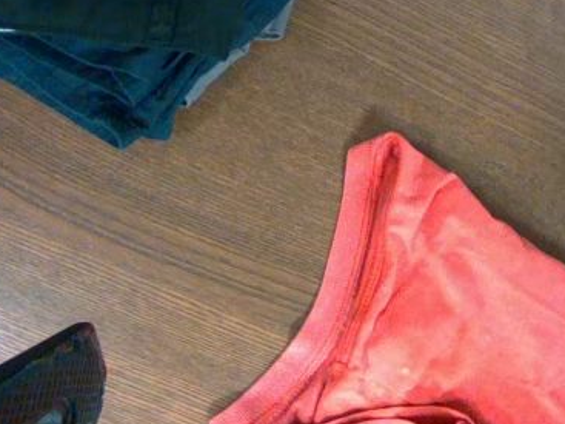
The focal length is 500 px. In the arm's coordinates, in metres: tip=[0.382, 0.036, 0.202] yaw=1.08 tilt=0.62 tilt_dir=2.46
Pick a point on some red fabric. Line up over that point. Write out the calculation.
Red fabric: pixel (431, 360)
Going straight down, the gripper lands at: (298, 279)
Offset right in the image ≈ 0.080 m
Offset up in the image ≈ -0.047 m
Image right, in the arm's axes = (cos(yaw), sin(yaw)) = (cos(1.08), sin(1.08)) = (0.471, 0.882)
Image up, in the arm's axes = (-sin(yaw), cos(yaw)) = (-0.882, 0.471)
Move = offset right * image right + offset up * image up = 0.080 * (0.471, 0.882) + (-0.047) * (-0.882, 0.471) = (0.079, 0.048) m
Target = tip + move = (0.382, 0.036) + (0.079, 0.048) = (0.461, 0.084) m
Distance to move = sqrt(0.079^2 + 0.048^2) = 0.092 m
Already lined up (within 0.02 m)? 0.092 >= 0.02, so no
